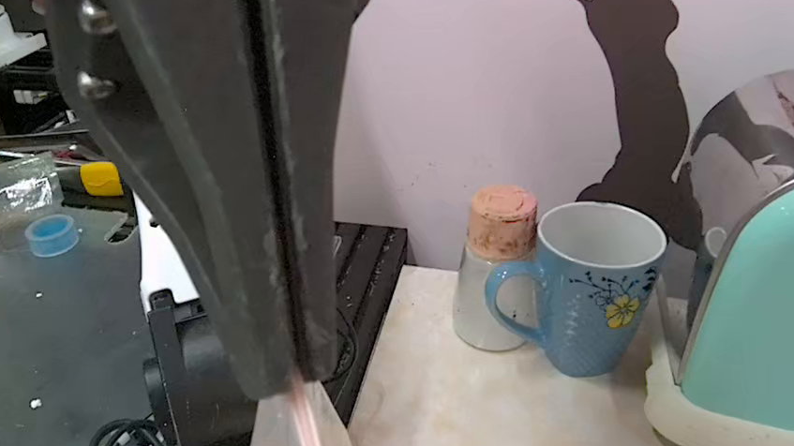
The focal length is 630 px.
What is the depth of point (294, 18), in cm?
9.1
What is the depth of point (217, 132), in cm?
9.0
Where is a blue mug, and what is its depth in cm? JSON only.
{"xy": [605, 244], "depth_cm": 45.3}
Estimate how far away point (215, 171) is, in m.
0.091
